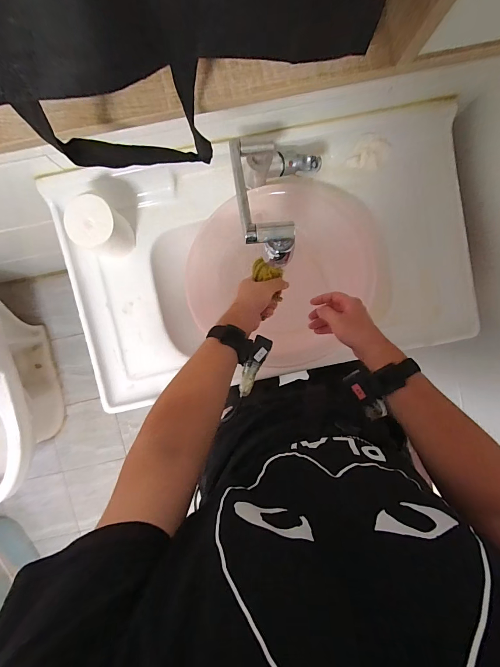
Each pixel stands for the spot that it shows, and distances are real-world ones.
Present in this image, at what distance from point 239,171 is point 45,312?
1.30 metres

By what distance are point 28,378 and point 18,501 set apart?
551 millimetres

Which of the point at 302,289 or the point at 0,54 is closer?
the point at 0,54

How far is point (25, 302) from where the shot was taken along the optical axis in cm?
141.9

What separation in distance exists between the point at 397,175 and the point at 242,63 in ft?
1.64

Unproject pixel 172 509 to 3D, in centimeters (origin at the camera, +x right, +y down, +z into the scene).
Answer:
(-8.1, 18.4, 35.0)

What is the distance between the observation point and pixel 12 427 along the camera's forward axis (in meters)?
1.11

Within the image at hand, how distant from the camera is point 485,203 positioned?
0.69 metres

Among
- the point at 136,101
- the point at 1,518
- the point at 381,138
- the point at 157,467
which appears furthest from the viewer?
the point at 1,518

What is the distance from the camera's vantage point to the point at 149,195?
674 mm

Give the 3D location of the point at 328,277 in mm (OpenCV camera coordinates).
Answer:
(165, -118, 702)

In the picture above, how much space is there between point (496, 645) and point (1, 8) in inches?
24.23

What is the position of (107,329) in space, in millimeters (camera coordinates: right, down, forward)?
(-297, -8, 696)

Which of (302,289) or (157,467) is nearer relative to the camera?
(157,467)

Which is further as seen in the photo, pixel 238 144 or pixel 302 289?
pixel 302 289

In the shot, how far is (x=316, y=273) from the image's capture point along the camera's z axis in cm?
72.1

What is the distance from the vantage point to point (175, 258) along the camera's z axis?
73.9 centimetres

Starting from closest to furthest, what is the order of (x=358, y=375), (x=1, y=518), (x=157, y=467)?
(x=157, y=467) → (x=358, y=375) → (x=1, y=518)

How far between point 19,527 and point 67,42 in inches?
72.90

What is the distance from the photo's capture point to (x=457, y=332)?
0.71m

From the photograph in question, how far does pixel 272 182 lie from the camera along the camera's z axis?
697 mm

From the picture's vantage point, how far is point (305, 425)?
0.51m

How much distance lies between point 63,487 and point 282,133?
1.67m
